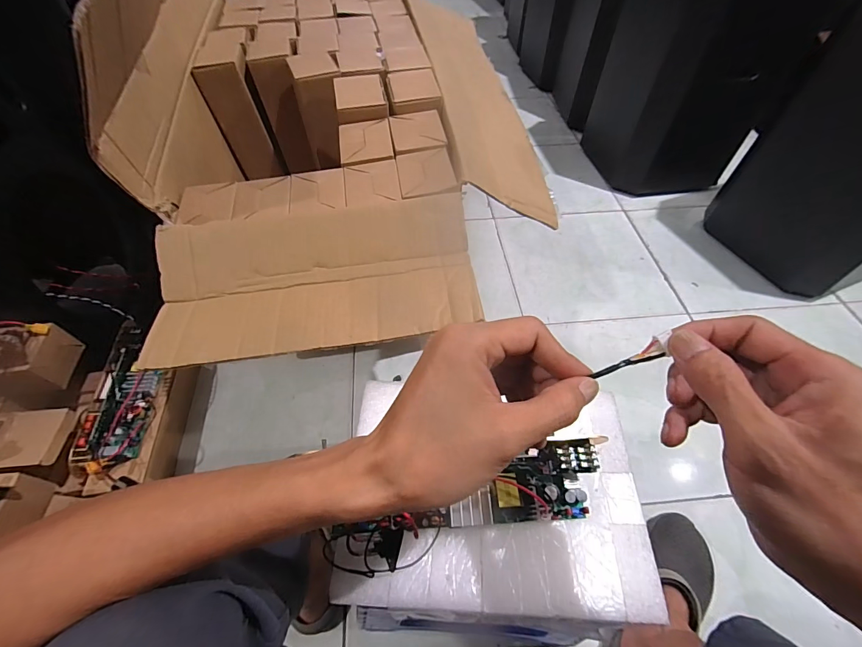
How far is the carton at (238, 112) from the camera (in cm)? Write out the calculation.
Opposite edges: (214, 30), (257, 179)
Actual span: about 32.6 cm
Span in pixels = sqrt((257 - 214)^2 + (179 - 30)^2) = 155 px
Focal length: about 380 px
Distance = focal length * actual span / span in pixels = 380 * 32.6 / 155 = 79.9 cm
